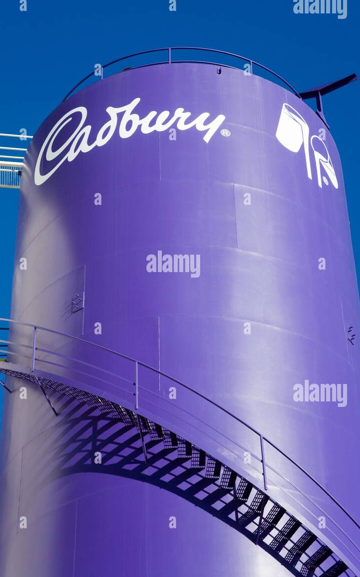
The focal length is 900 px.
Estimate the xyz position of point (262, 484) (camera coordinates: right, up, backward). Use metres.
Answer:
(1.48, -3.54, -16.23)

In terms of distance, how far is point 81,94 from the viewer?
22352mm

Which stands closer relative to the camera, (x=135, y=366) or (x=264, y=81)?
(x=135, y=366)

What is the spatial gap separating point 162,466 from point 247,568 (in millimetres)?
2399

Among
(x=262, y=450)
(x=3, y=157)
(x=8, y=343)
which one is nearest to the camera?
(x=262, y=450)

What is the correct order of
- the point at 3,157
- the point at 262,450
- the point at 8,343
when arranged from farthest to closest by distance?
1. the point at 3,157
2. the point at 8,343
3. the point at 262,450

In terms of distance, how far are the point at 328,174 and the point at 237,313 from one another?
6067 millimetres

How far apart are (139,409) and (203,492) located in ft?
6.37

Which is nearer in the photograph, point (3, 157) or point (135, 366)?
point (135, 366)

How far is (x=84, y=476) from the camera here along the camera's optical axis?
679 inches

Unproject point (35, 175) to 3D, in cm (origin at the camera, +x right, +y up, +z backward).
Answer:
(-366, 286, -2280)

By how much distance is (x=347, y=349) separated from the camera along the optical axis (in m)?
20.1

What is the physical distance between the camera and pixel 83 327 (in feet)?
61.7

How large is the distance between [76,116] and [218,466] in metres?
9.84

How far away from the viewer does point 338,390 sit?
19.0 metres

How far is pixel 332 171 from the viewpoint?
23.2 metres

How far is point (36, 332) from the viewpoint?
64.9 feet

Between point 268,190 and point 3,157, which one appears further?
point 3,157

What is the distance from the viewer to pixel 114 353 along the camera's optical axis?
709 inches

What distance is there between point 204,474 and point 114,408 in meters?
2.14

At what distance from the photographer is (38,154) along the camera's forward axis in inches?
910

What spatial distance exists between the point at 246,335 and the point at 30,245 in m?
6.39

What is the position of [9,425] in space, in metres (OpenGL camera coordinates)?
(-3.88, -3.12, -20.44)
